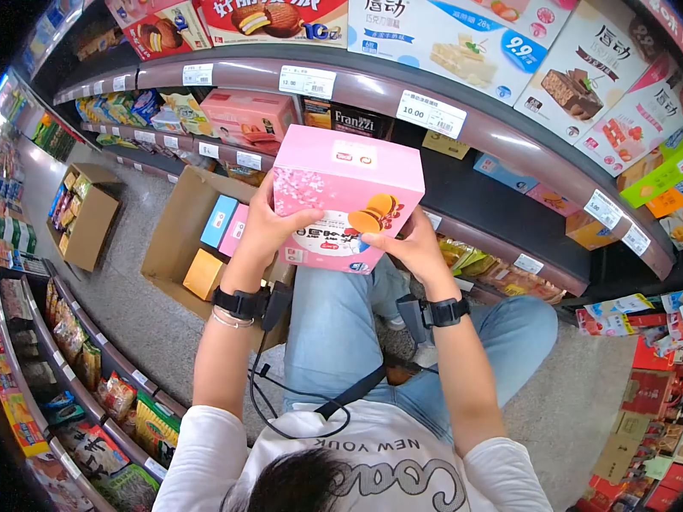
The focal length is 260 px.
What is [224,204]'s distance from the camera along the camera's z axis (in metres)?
0.76

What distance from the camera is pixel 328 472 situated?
0.21 metres

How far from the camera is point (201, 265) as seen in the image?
70.5cm

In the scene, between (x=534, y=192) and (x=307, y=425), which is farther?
(x=534, y=192)

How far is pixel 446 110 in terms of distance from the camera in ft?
0.82

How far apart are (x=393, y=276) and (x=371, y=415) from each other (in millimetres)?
398

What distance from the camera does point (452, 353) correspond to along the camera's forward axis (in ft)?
1.05

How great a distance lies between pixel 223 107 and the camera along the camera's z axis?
0.45 metres

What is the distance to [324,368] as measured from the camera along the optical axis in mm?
458

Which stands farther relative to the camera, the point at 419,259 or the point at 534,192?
the point at 534,192

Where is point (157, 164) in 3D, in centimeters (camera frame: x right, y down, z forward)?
(-91.0, -44.3, 100.0)

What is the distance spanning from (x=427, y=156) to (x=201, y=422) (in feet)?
2.20

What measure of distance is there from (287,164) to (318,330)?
312 millimetres

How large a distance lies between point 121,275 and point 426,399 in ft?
4.32

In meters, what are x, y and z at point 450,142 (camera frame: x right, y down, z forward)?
(0.251, -0.267, 0.540)

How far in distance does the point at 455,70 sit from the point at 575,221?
20.83 inches

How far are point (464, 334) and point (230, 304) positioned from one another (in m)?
0.31

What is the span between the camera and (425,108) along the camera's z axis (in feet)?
0.85

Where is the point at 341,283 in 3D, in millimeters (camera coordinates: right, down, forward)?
(-1, 48, 468)

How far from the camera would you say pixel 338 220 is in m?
0.32
